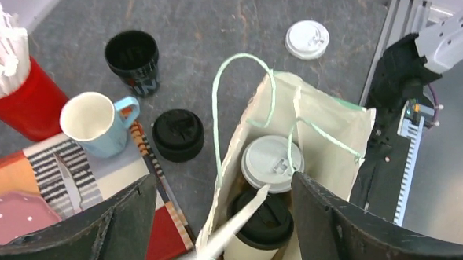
lateral delta fingertips to the white stick near (207,252)
Answer in centimetres. 1.5 centimetres to the left, roughly.
How far from the tips of my gripper is the bag near (306,113)? Answer in centimetres. The bag near (306,113) is 22.9 centimetres away.
How far is the black lid near (178,129) from the end effector fingertips? Answer in centimetres. Distance is 39.5 centimetres.
